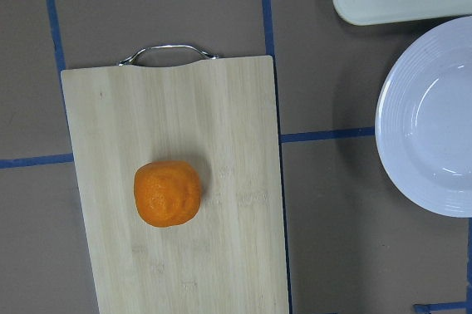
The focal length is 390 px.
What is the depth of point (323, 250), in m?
0.49
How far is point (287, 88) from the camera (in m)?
0.45
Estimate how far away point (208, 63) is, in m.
0.44
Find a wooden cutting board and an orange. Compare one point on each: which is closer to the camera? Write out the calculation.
Wooden cutting board: pixel (207, 273), depth ≈ 48.6 cm
Orange: pixel (166, 184), depth ≈ 39.6 cm
Depths: 39.6 < 48.6
Answer: orange
